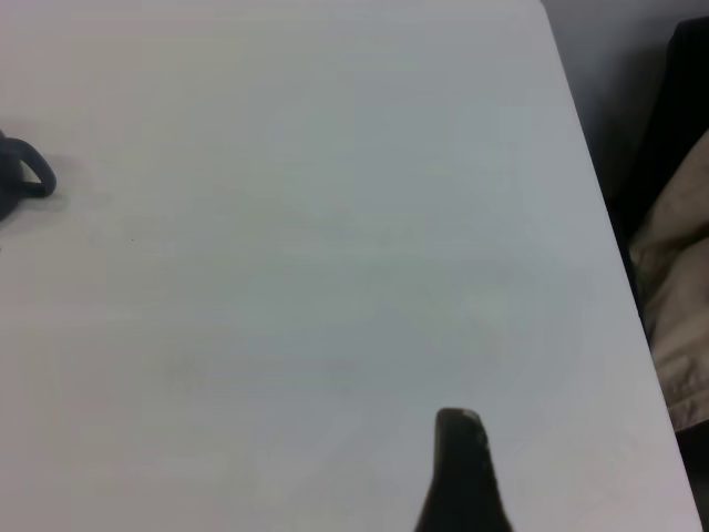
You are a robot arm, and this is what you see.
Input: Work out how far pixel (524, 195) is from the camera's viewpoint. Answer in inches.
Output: 23 in
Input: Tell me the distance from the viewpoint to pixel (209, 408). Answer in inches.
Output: 19 in
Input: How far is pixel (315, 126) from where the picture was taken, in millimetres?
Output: 632 mm
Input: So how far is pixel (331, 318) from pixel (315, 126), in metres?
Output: 0.20 m
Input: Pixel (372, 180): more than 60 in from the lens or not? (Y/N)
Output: N
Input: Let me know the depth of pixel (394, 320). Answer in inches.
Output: 21 in
